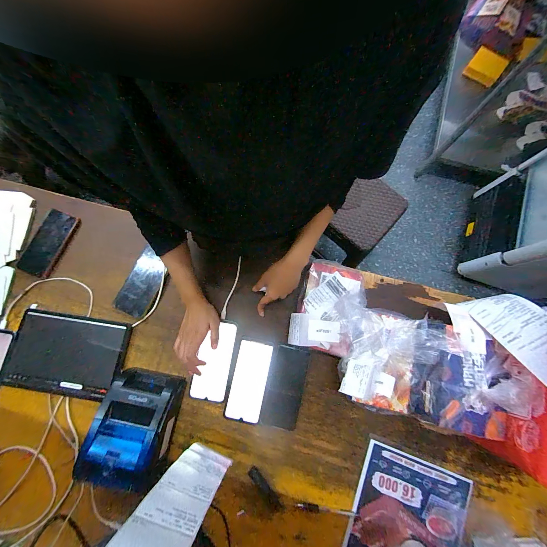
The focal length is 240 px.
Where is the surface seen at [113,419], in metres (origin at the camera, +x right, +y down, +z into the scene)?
(-0.293, 0.266, 0.433)

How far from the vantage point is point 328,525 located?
46.3cm

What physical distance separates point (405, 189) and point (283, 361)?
1400 mm

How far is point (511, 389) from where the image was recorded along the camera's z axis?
375 millimetres

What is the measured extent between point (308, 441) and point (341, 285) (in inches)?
13.13

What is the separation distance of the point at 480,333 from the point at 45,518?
88.1cm

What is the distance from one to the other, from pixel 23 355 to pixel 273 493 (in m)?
0.610

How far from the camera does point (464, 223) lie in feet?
4.556

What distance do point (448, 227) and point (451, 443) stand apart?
129.0cm

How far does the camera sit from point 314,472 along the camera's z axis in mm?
485

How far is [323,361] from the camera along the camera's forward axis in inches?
20.52

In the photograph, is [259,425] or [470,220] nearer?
[259,425]

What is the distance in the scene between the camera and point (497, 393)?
0.386m

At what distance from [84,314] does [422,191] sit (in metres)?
1.696

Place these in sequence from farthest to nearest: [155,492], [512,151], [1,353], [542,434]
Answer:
[512,151] → [1,353] → [542,434] → [155,492]

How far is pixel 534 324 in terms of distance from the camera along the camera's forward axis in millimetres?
382

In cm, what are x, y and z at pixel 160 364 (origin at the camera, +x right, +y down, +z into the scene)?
(-25.1, 20.2, 52.8)

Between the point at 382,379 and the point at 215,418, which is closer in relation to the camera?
the point at 382,379

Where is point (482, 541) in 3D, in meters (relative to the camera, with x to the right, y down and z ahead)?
(0.378, 0.484, 0.429)

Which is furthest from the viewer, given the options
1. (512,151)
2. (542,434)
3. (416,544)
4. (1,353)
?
(512,151)

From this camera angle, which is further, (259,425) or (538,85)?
(538,85)

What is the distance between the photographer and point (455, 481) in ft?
1.556

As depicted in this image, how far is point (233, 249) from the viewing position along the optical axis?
1.767 ft
